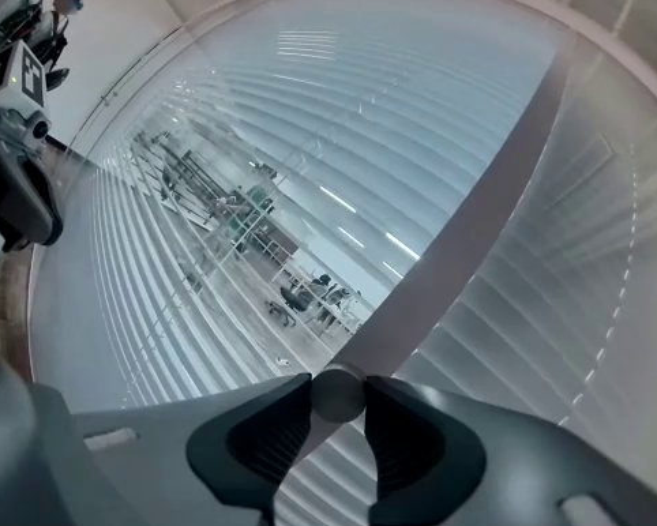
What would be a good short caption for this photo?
Gripper in front of an office window
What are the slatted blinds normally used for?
They are used to control light and privacy.
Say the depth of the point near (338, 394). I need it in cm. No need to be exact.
Estimated at 9 cm.
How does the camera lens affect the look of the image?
Strong wide-angle, fisheye-like distortion
